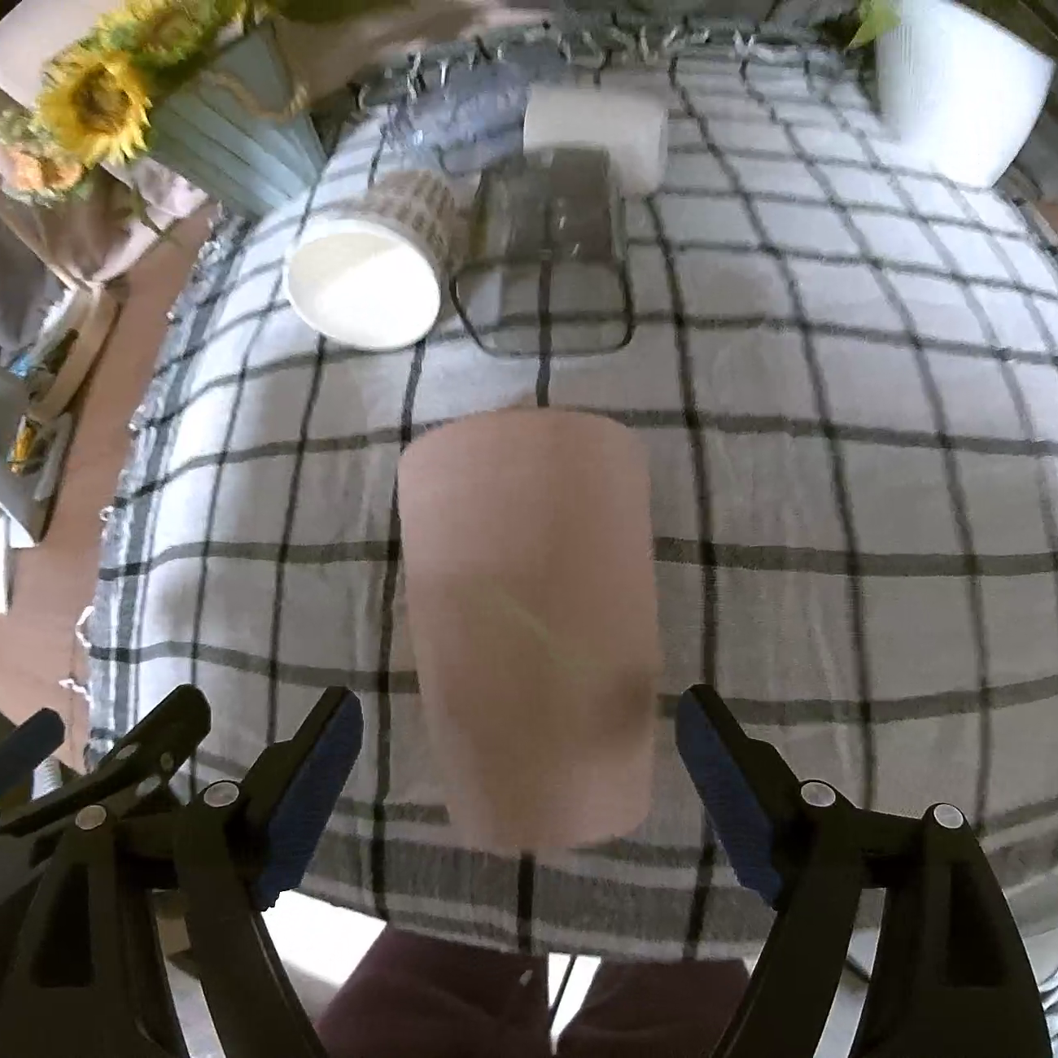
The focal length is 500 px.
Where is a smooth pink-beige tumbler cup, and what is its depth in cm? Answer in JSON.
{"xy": [526, 512], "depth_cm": 11.7}
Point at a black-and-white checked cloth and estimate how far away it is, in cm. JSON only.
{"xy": [892, 424], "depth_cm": 16.0}
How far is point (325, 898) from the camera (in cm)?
17.3
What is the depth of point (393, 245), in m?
0.170
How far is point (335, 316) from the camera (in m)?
0.211
